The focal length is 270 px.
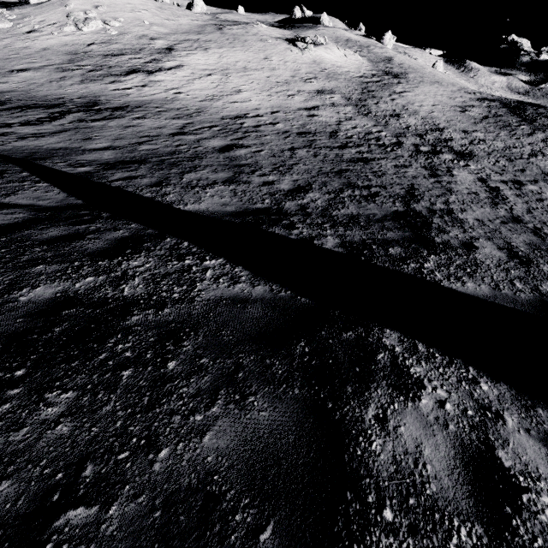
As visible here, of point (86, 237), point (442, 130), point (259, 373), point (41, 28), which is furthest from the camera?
point (41, 28)

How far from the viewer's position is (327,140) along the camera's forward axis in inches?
591

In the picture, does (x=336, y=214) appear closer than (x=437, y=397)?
No

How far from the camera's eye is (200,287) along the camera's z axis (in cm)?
374

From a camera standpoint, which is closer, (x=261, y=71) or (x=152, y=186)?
(x=152, y=186)

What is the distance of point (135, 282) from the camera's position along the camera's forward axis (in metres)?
3.62

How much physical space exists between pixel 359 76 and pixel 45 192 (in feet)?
121

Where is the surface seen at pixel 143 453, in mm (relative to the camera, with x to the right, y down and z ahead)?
(-813, 1116, 1705)

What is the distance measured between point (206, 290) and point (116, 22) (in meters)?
37.7

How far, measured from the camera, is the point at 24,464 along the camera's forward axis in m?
1.57

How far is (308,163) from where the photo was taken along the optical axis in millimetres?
11453

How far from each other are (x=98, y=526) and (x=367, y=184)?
10.5m

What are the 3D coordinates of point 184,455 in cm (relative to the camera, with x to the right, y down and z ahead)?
(-56, 114, 172)

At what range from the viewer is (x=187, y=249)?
15.0 ft

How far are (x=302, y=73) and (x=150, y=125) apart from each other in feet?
71.4

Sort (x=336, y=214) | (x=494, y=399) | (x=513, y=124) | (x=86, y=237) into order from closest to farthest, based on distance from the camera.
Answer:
(x=494, y=399) → (x=86, y=237) → (x=336, y=214) → (x=513, y=124)

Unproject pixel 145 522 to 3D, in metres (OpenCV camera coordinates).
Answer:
(-0.65, 1.27, 1.40)

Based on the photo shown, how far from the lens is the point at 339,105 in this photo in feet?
73.3

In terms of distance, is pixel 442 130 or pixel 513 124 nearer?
pixel 442 130

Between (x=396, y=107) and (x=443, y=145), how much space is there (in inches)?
356

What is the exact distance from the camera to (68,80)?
18812 millimetres

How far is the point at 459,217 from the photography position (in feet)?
26.8

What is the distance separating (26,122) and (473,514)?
62.8ft
